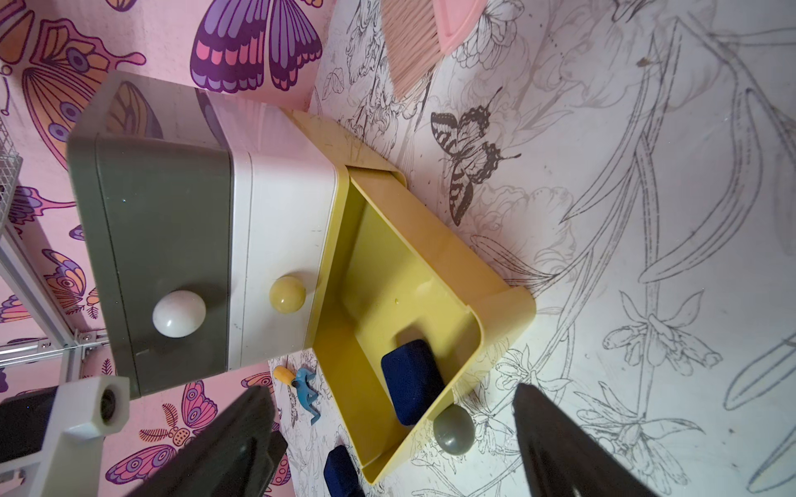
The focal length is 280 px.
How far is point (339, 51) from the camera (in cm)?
35.6
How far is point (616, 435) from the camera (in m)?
0.147
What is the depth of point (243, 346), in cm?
25.1
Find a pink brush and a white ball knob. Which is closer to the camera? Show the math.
Pink brush: at (427, 26), depth ≈ 22.4 cm
White ball knob: at (178, 314), depth ≈ 18.0 cm
Compare the depths: 18.0 < 22.4
Closer to the camera: white ball knob
